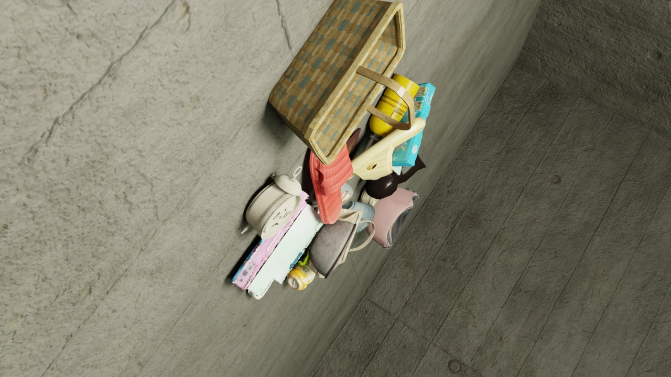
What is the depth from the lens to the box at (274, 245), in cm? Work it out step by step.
Edge pixels: (307, 194), (239, 288)
Physical span parallel to the image plane ≈ 24.4 cm
Span in the image = sqrt((307 - 239)^2 + (288 - 194)^2) = 116 px
Focal length ≈ 480 px
Depth = focal length * physical span / span in the image = 480 * 24.4 / 116 = 101.0 cm
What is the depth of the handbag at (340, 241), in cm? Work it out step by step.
Edge pixels: (315, 272), (370, 220)
Physical span parallel to the image plane ≈ 20.3 cm
Span in the image = sqrt((370 - 315)^2 + (272 - 220)^2) = 76 px
Depth = focal length * physical span / span in the image = 480 * 20.3 / 76 = 128.2 cm
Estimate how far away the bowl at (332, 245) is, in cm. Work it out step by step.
Edge pixels: (350, 222), (316, 271)
Physical span parallel to the image plane ≈ 13.8 cm
Span in the image = sqrt((350 - 316)^2 + (271 - 222)^2) = 60 px
Depth = focal length * physical span / span in the image = 480 * 13.8 / 60 = 110.4 cm
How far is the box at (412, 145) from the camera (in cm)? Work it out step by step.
Edge pixels: (424, 83), (399, 174)
Physical span parallel to the image plane ≈ 25.6 cm
Span in the image = sqrt((424 - 399)^2 + (174 - 83)^2) = 94 px
Depth = focal length * physical span / span in the image = 480 * 25.6 / 94 = 130.7 cm
